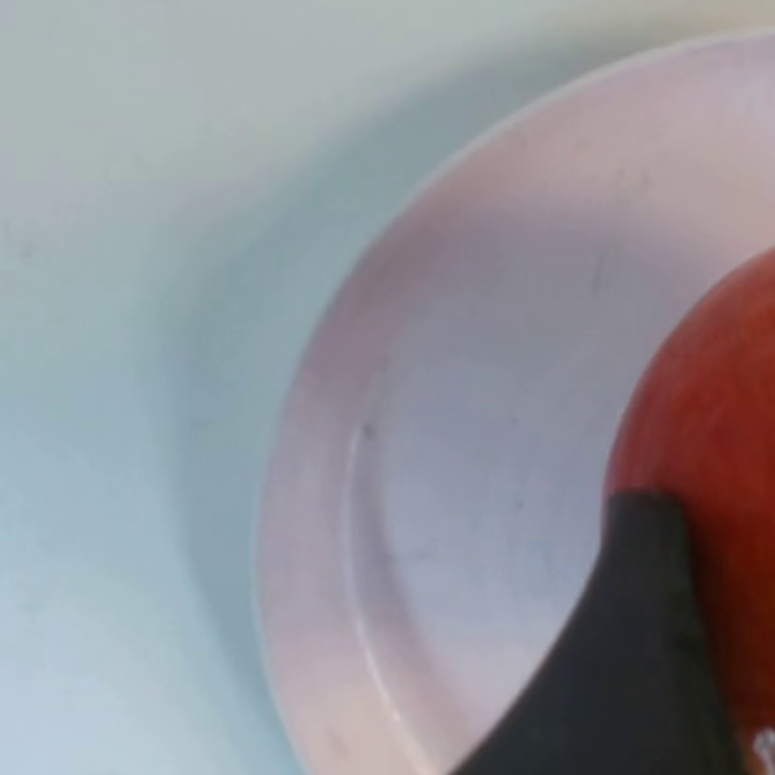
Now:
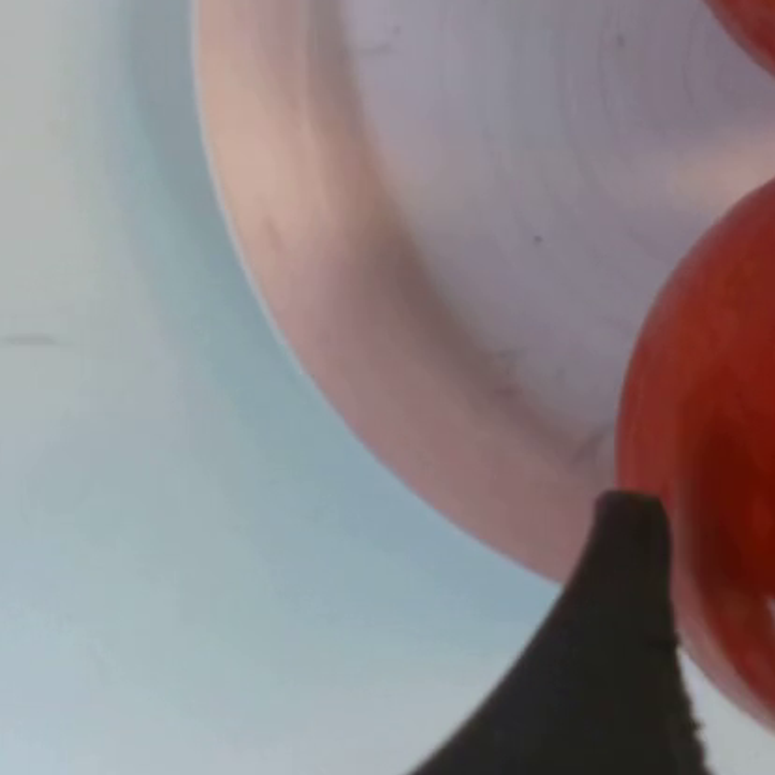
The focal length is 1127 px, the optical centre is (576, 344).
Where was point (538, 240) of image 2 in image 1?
hidden
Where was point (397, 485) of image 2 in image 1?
out of view
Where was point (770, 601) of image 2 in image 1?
on the gripper
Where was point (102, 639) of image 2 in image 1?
out of view
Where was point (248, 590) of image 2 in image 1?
out of view
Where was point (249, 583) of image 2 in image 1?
out of view
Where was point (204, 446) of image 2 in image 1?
out of view
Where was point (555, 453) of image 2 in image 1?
out of view
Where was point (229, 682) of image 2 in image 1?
out of view
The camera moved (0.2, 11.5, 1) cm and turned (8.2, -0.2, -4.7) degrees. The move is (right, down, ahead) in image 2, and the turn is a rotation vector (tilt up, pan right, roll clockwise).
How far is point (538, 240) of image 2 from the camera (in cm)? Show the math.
In image 1: hidden, so can't triangulate
Depth: about 19.8 cm
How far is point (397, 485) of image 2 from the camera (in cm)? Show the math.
In image 1: out of view, so can't triangulate
Depth: about 20.8 cm
